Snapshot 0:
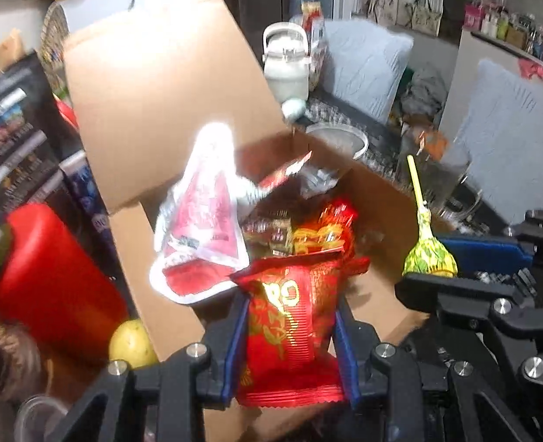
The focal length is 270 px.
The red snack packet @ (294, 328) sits 9.3 cm from the camera.
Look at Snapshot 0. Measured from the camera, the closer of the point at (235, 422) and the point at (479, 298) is the point at (479, 298).
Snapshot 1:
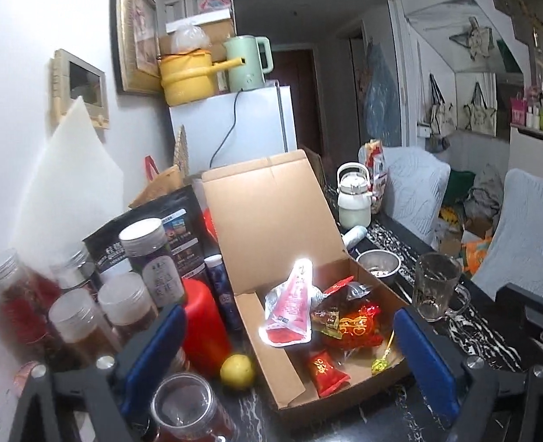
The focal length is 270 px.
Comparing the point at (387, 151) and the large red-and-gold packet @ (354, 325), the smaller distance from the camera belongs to the large red-and-gold packet @ (354, 325).
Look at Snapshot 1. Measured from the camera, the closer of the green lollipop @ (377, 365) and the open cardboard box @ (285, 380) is the open cardboard box.
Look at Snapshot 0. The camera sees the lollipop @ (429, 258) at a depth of 11.0 cm.
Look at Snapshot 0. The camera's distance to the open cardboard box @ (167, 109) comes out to 25.7 cm.
